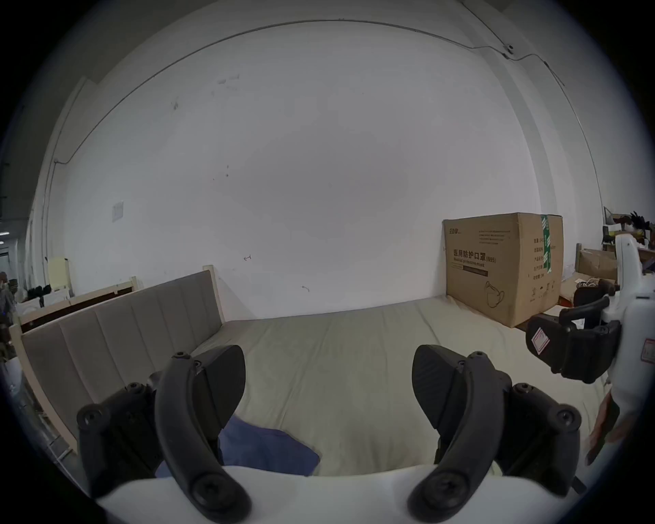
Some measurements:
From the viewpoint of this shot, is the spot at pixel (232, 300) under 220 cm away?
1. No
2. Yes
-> 2
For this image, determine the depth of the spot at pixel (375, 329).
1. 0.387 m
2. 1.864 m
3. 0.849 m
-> 3
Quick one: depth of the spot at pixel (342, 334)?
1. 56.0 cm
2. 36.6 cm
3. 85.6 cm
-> 3
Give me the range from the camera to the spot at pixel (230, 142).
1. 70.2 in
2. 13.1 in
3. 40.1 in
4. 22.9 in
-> 3
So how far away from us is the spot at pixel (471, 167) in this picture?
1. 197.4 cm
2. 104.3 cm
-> 2
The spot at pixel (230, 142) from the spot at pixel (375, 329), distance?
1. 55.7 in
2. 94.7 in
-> 1
